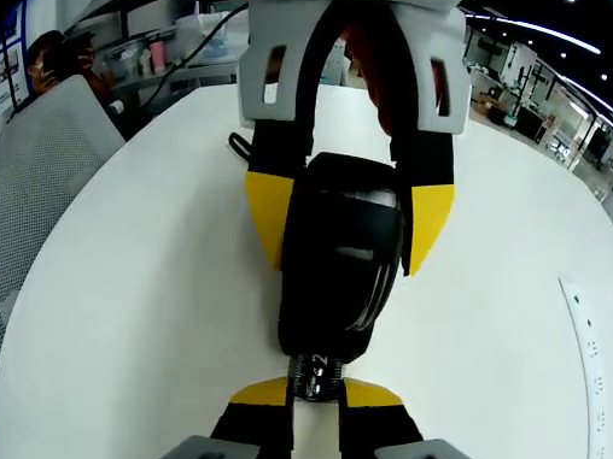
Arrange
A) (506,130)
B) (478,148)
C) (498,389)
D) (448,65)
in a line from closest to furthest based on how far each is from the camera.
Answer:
1. (448,65)
2. (498,389)
3. (478,148)
4. (506,130)

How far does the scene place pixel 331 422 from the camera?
104mm

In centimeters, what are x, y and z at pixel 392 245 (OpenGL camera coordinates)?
(3.1, -0.5, -8.9)

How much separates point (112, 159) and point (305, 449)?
387mm

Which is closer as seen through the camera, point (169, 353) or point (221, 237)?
point (169, 353)

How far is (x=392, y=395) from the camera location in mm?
78

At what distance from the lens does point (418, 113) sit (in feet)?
0.298

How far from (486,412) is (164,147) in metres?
0.411

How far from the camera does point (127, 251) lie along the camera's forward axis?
0.171 metres

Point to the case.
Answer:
(339, 258)

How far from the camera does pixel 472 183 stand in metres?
0.267

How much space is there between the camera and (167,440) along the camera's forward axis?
0.087 metres

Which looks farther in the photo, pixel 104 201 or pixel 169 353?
pixel 104 201

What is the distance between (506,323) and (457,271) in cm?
6.0

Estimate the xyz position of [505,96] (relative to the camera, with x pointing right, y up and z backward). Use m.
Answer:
(3.496, 2.589, -3.137)

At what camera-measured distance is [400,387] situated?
0.383 ft

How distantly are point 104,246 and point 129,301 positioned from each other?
0.072 meters

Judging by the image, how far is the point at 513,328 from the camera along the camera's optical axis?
140 millimetres
